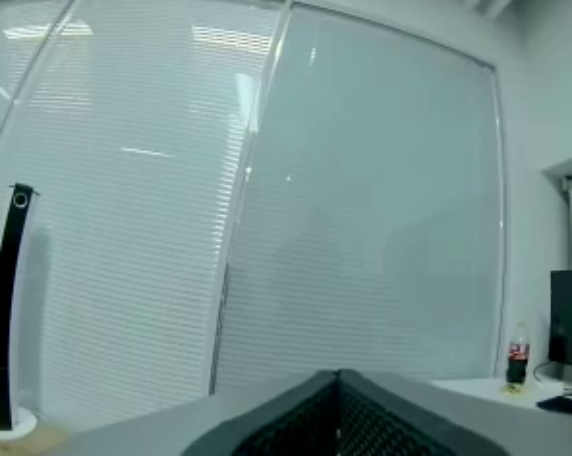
[request] How far does pixel (242, 60) sit from pixel (516, 111)?
1) 616 cm
2) 138 cm
3) 291 cm
[reply] 2)
[request] So how far away from us is pixel (571, 143) in this picture?
1) 52 cm
2) 29 cm
3) 94 cm
4) 16 cm
[reply] 3)
[request] What is the depth value of pixel (486, 182)?
1) 111 cm
2) 537 cm
3) 244 cm
4) 1182 cm
[reply] 1)
[request] Measure how far pixel (571, 143) and pixel (559, 93) are from each other.
1) 31 cm
2) 51 cm
[reply] 1)
[request] Need depth of pixel (163, 147) from the camera.
1) 374 cm
2) 200 cm
3) 107 cm
4) 57 cm
[reply] 3)
